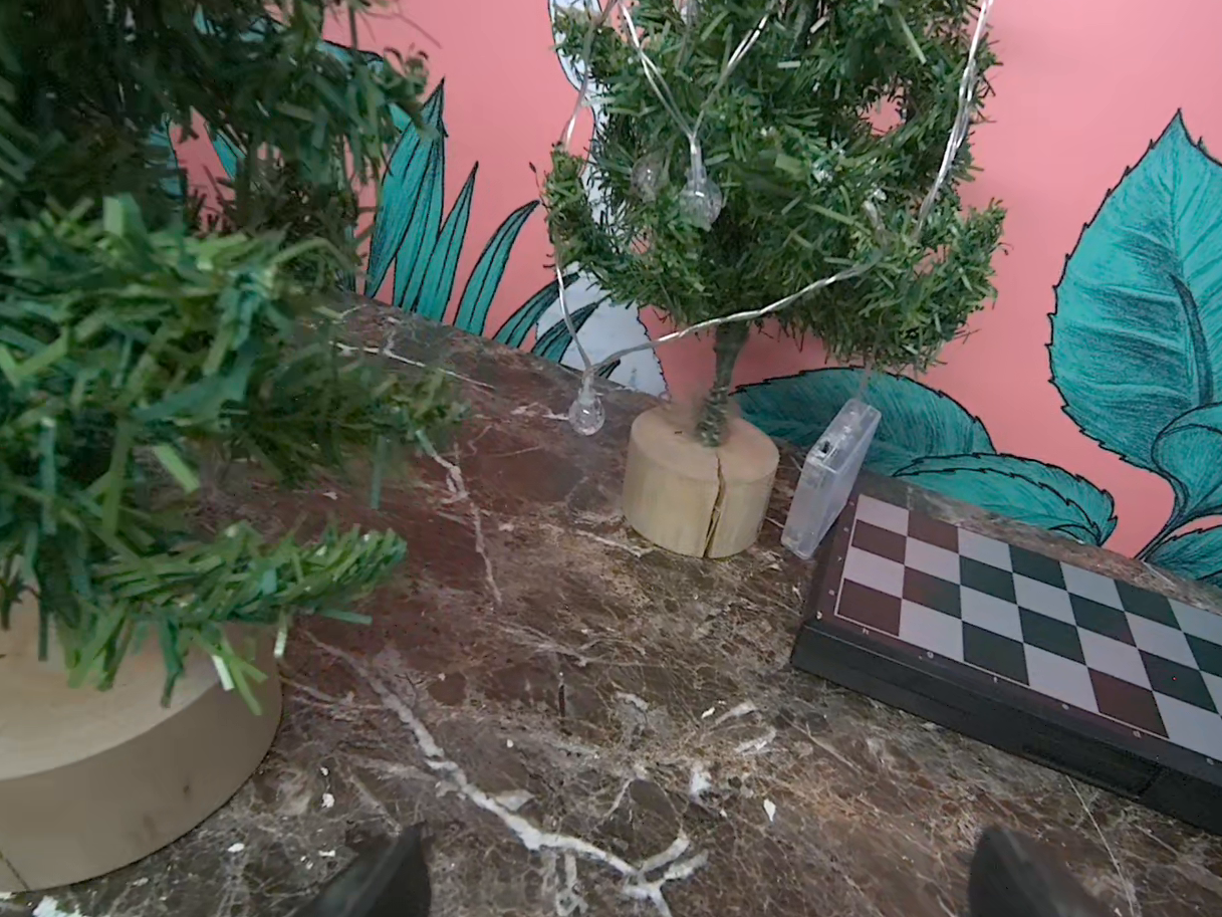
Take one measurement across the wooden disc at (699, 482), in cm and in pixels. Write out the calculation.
True size ≈ 8.7 cm
Edge pixels: (625, 470), (768, 495)
Size in the image = sqrt((768 - 625)^2 + (495 - 470)^2) = 145 px
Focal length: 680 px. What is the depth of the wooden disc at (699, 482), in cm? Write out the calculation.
Distance = focal length * true size / size in the image = 680 * 8.7 / 145 = 40.8 cm
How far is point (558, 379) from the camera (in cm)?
57.2
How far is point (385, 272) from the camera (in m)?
0.656
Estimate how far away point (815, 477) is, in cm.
34.8
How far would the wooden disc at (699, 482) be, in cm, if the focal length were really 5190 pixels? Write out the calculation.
Distance = focal length * true size / size in the image = 5190 * 8.7 / 145 = 311.4 cm
